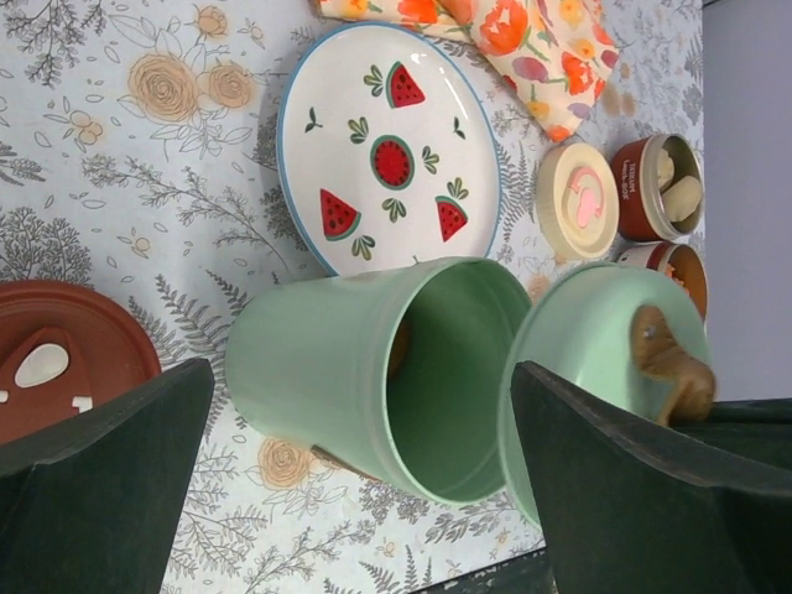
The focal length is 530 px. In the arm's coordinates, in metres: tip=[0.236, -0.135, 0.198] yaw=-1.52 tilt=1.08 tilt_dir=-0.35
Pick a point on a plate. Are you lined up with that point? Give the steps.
Plate: at (387, 160)
Going straight down, the gripper lands at: (169, 357)
Error right in the picture ≈ 0.149 m
Error up in the picture ≈ 0.143 m
Picture right, in the arm's axes = (cos(yaw), sin(yaw)) = (cos(-1.52), sin(-1.52)) = (0.051, -0.999)
Picture up, in the arm's axes = (-sin(yaw), cos(yaw)) = (0.999, 0.051)
Move = error right * picture right + error up * picture up = 0.149 * (0.051, -0.999) + 0.143 * (0.999, 0.051) = (0.150, -0.142) m
New position = tip + move = (0.236, -0.135) + (0.150, -0.142) = (0.386, -0.277) m
Distance to move = sqrt(0.150^2 + (-0.142)^2) = 0.207 m
Lined up (within 0.02 m)? 0.207 >= 0.02, so no
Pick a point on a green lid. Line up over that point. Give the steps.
Green lid: at (573, 334)
Going straight down, the gripper lands at: (169, 357)
Error right in the picture ≈ 0.068 m
Error up in the picture ≈ 0.010 m
Picture right, in the arm's axes = (cos(yaw), sin(yaw)) = (cos(-1.52), sin(-1.52)) = (0.051, -0.999)
Picture up, in the arm's axes = (-sin(yaw), cos(yaw)) = (0.999, 0.051)
Move = error right * picture right + error up * picture up = 0.068 * (0.051, -0.999) + 0.010 * (0.999, 0.051) = (0.013, -0.067) m
New position = tip + move = (0.236, -0.135) + (0.013, -0.067) = (0.249, -0.202) m
Distance to move = sqrt(0.013^2 + (-0.067)^2) = 0.068 m
Lined up before moving (within 0.02 m)? 0.068 >= 0.02, so no
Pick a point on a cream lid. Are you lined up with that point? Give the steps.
Cream lid: at (577, 194)
Going straight down, the gripper lands at: (169, 357)
Error right in the picture ≈ 0.375 m
Error up in the picture ≈ 0.152 m
Picture right, in the arm's axes = (cos(yaw), sin(yaw)) = (cos(-1.52), sin(-1.52)) = (0.051, -0.999)
Picture up, in the arm's axes = (-sin(yaw), cos(yaw)) = (0.999, 0.051)
Move = error right * picture right + error up * picture up = 0.375 * (0.051, -0.999) + 0.152 * (0.999, 0.051) = (0.171, -0.367) m
New position = tip + move = (0.236, -0.135) + (0.171, -0.367) = (0.407, -0.502) m
Distance to move = sqrt(0.171^2 + (-0.367)^2) = 0.405 m
Lined up (within 0.02 m)? 0.405 >= 0.02, so no
